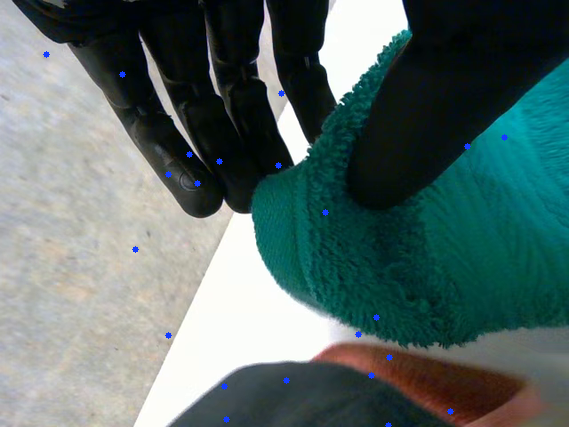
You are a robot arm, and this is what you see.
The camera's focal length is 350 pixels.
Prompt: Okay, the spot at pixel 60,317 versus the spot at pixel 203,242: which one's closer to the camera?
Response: the spot at pixel 60,317

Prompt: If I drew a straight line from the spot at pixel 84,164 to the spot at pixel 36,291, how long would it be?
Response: 16.5cm

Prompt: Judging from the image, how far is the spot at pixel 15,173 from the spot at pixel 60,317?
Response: 18.1cm

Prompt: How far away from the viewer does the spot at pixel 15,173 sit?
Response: 40.7cm

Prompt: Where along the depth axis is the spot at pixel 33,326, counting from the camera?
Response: 41.2cm

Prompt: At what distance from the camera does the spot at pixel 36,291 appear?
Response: 41.4cm

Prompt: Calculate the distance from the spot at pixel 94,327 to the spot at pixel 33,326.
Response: 6.6cm

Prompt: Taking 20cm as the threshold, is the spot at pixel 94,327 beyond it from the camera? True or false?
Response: true

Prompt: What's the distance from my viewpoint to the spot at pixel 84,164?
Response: 44.6cm

